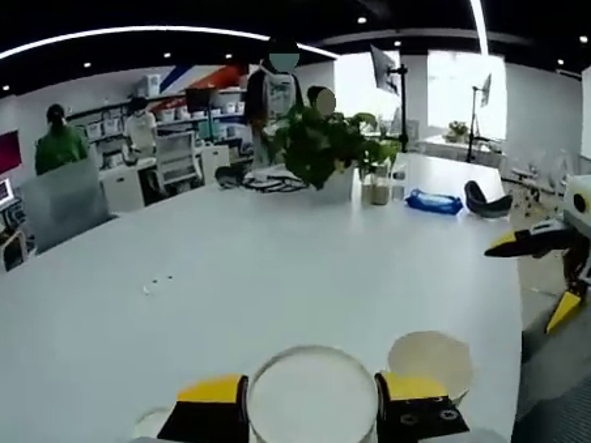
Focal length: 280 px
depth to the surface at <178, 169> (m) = 2.739
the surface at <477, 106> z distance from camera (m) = 2.385
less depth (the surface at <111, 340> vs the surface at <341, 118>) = surface at <111, 340>
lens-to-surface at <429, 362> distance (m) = 0.183
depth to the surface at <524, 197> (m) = 3.193
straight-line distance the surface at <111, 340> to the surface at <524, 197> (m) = 4.825
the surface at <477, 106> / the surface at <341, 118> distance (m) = 2.653
